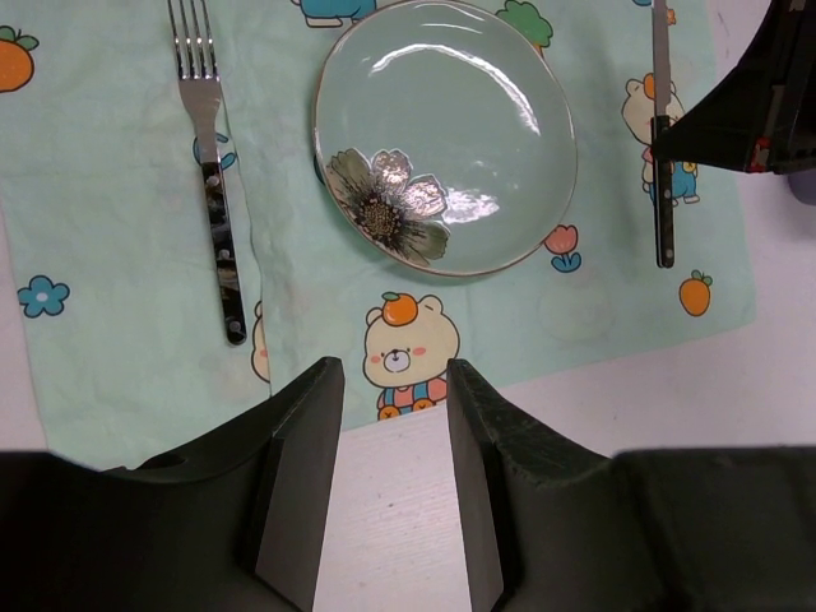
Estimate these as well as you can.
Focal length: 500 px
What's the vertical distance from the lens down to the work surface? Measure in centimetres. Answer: roughly 34 cm
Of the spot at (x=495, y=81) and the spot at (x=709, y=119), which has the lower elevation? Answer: the spot at (x=495, y=81)
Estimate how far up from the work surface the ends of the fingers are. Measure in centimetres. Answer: roughly 19 cm
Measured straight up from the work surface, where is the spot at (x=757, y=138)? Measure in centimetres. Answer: roughly 12 cm
